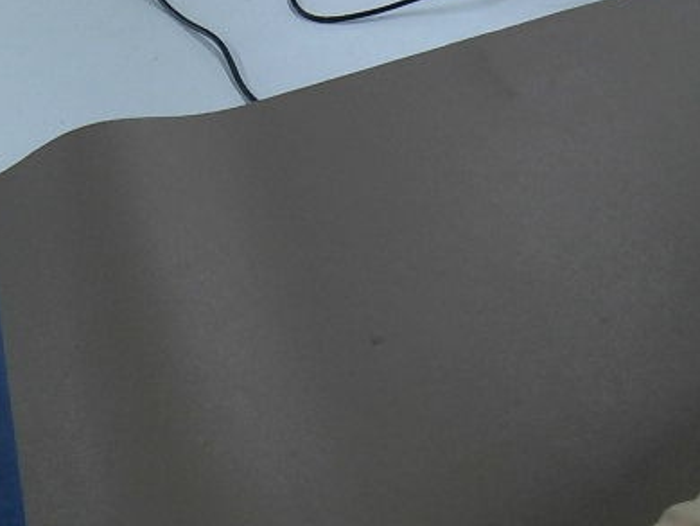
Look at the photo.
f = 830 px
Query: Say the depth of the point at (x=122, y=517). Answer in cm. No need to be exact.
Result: 23 cm.
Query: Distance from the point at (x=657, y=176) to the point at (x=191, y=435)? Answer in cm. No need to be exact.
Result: 18 cm.
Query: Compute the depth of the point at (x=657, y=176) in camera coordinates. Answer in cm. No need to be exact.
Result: 29 cm.
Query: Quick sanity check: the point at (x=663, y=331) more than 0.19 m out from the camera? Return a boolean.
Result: True
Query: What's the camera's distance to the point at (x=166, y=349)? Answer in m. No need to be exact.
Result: 0.27 m.
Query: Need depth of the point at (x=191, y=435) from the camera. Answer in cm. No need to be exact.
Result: 25 cm.
